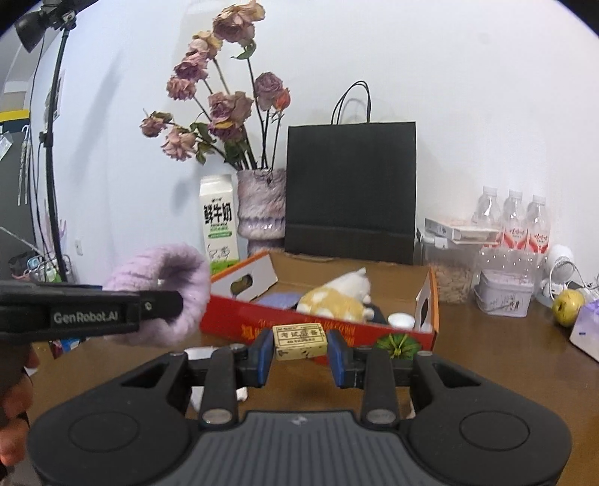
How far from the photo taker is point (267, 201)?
54.7 cm

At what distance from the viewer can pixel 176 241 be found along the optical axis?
0.848m

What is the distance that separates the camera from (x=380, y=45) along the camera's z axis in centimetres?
45.3

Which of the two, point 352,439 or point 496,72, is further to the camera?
point 496,72

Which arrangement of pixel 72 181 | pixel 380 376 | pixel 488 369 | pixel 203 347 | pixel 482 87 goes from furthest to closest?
pixel 72 181
pixel 482 87
pixel 203 347
pixel 488 369
pixel 380 376

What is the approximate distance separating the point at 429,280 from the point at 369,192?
18.5 cm

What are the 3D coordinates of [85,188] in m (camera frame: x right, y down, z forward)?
(-1.057, -0.397, 1.020)

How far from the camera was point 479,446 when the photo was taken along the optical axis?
0.129 feet

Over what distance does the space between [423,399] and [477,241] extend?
0.416 metres

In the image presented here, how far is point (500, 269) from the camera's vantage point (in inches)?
18.00

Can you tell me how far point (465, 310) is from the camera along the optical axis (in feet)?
1.437

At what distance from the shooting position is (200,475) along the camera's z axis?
3.7cm

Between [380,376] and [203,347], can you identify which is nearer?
[380,376]

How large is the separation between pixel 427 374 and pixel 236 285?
42.3cm

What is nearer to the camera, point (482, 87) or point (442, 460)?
point (442, 460)

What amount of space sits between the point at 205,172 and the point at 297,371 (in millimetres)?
632

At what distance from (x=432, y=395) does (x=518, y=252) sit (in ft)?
1.819

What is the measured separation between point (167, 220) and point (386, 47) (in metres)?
0.814

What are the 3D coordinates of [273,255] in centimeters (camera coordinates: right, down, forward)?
(-5.7, -2.9, 57.0)

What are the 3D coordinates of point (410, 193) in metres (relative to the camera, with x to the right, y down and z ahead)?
(0.186, -0.130, 0.435)

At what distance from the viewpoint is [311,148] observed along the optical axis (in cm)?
49.4

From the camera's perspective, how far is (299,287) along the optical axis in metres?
0.559

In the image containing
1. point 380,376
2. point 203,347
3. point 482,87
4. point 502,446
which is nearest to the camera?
point 502,446
